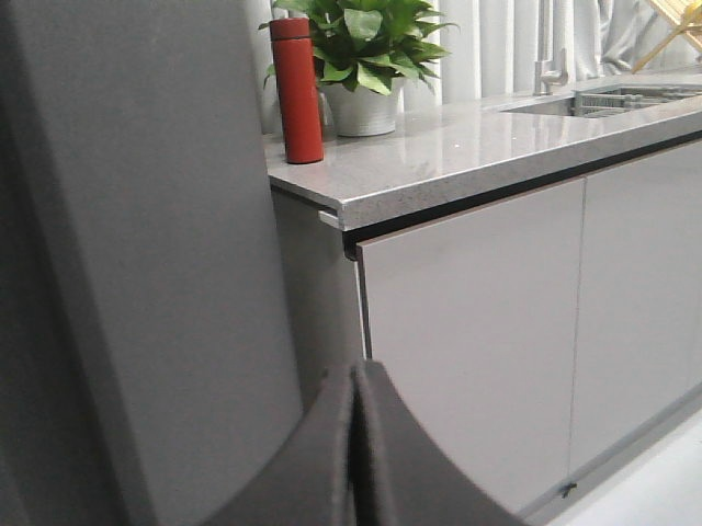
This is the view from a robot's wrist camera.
red bottle visible? (yes/no)
yes
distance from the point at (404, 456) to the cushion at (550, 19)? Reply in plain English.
There isn't a cushion in this view.
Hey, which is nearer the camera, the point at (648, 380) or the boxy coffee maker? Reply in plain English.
I can't tell, because I don't see any boxy coffee maker.
